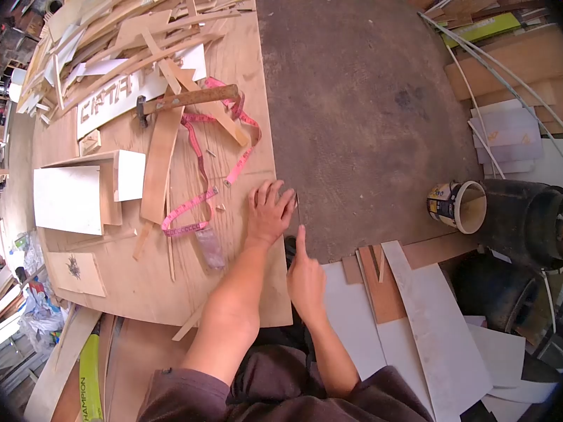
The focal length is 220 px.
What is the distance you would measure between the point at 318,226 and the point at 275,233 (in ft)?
2.771

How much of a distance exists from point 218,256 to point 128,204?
30.7cm

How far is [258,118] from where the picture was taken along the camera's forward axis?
49.6 centimetres

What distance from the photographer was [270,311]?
1.851 ft

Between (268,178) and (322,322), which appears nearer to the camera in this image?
(322,322)

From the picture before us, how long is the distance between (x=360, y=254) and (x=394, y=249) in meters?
0.231

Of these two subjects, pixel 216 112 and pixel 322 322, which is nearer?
pixel 322 322

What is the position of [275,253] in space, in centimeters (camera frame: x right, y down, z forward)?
(-1.6, 10.8, 53.7)

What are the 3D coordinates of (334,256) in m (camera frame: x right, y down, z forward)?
(0.333, 0.287, 1.306)

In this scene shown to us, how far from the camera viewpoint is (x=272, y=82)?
3.841 feet

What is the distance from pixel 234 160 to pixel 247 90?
18.7 centimetres

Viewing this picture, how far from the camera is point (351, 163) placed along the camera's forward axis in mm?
1261

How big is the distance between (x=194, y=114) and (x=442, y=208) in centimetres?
138.7

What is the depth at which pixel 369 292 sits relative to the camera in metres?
1.088

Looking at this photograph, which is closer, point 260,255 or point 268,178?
point 260,255

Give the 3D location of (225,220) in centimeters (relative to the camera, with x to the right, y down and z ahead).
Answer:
(-13.9, 2.4, 52.4)

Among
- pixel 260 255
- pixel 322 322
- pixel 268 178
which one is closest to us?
pixel 322 322

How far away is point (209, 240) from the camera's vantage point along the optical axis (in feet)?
1.642

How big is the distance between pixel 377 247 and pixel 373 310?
17.00 inches

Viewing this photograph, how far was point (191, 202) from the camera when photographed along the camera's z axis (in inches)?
20.26

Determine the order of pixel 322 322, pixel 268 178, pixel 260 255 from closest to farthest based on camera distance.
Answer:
pixel 322 322
pixel 260 255
pixel 268 178

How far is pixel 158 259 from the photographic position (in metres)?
0.540

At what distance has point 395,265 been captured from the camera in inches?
45.02
